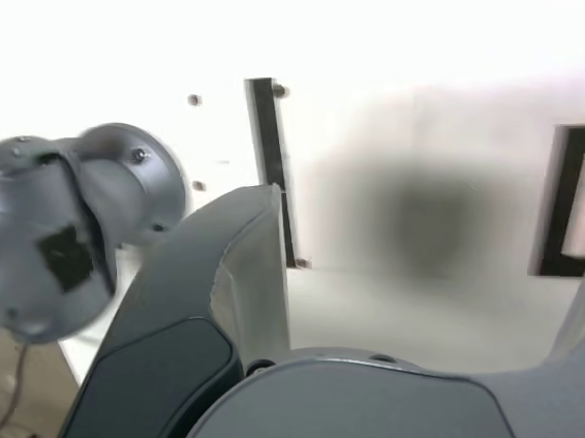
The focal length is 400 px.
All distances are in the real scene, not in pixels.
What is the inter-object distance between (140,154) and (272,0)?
14.5 centimetres

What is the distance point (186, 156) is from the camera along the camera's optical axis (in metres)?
0.310

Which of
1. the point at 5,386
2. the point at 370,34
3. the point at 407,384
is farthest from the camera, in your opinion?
the point at 5,386

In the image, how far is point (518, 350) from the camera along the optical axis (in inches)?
12.65

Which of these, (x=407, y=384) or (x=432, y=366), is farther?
(x=432, y=366)

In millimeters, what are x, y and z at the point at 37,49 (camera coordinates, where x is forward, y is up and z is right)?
(299, 129, -194)

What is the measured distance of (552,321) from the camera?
0.993ft

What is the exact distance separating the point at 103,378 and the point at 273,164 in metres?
0.241

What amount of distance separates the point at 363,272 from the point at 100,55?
0.840ft

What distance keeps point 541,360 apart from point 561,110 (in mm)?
196

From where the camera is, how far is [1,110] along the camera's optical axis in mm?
331

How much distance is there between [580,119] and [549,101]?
0.068 feet

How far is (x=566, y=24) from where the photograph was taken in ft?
0.727

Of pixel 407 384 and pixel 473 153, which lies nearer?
pixel 407 384

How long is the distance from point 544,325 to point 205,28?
1.061 ft

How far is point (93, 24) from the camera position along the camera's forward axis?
28.0 cm

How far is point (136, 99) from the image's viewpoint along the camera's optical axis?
29.8 cm

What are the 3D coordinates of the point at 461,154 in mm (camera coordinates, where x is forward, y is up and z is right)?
(263, 41, 108)

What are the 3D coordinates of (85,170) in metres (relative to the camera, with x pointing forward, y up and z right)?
(0.261, 0.032, -0.137)

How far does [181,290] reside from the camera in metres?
0.080

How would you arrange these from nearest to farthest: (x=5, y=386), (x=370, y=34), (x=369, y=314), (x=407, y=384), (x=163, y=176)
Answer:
(x=407, y=384)
(x=370, y=34)
(x=163, y=176)
(x=369, y=314)
(x=5, y=386)

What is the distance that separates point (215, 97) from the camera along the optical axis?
28.4 centimetres

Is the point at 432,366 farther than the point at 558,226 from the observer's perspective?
Yes
